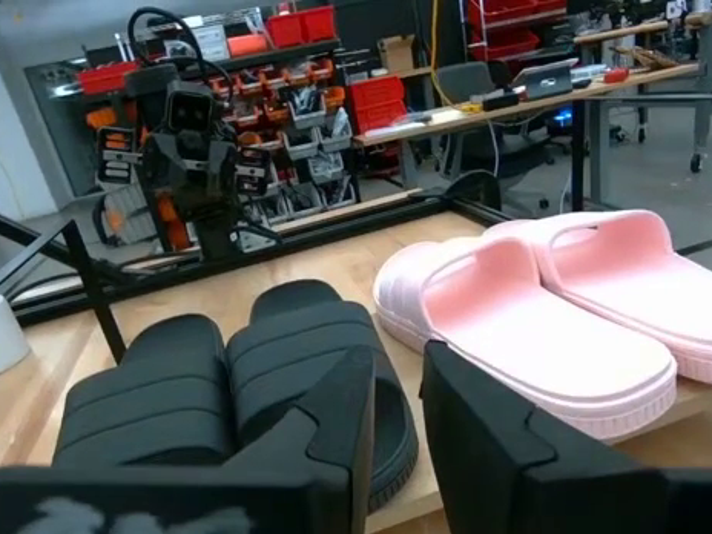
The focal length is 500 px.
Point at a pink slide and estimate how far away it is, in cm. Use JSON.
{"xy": [459, 293], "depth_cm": 35.0}
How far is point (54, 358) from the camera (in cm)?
57.8
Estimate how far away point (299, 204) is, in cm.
241.1
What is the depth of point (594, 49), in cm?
407.6
